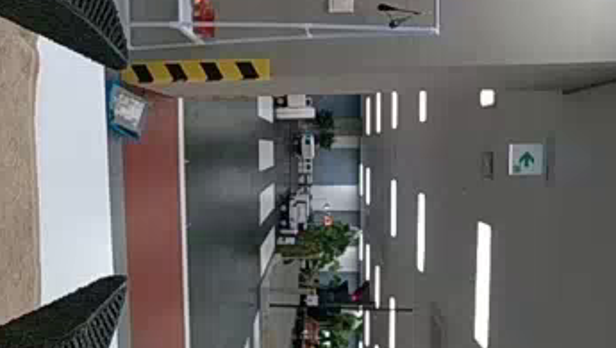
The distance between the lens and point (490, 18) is 1.89m.
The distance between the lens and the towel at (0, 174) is 0.29m.
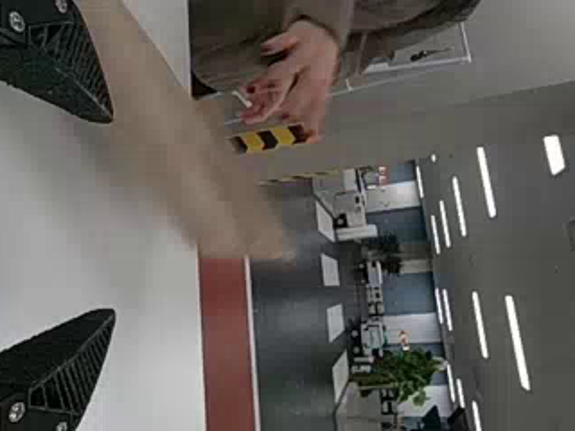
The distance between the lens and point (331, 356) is 6.48m.
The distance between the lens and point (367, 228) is 9.40m.
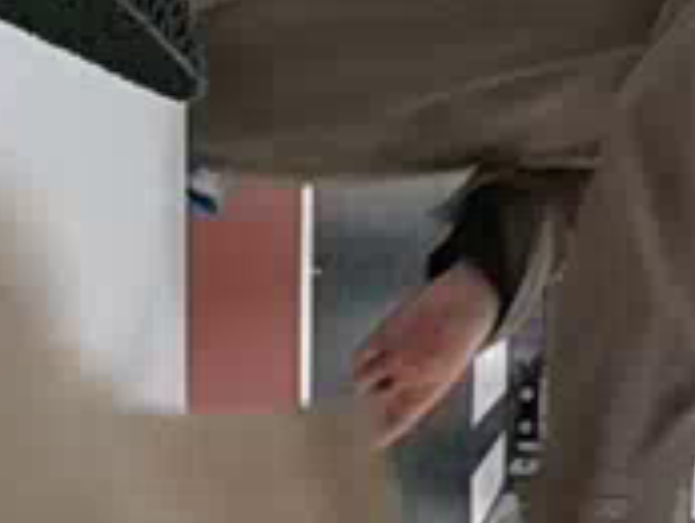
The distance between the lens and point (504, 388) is 8.45m.
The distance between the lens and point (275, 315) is 3.03m.
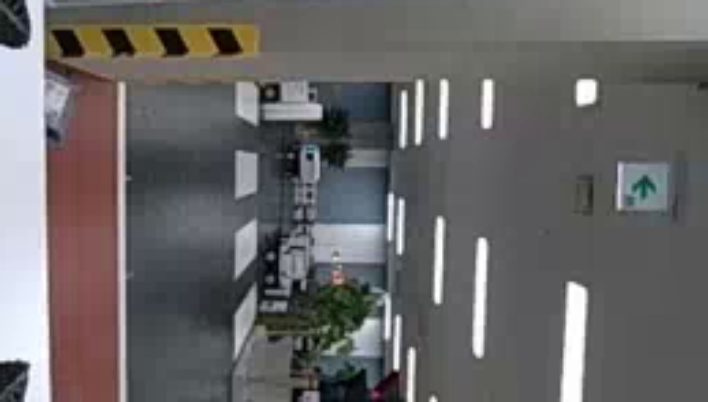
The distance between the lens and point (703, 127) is 2.86m.
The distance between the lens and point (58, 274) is 2.34m.
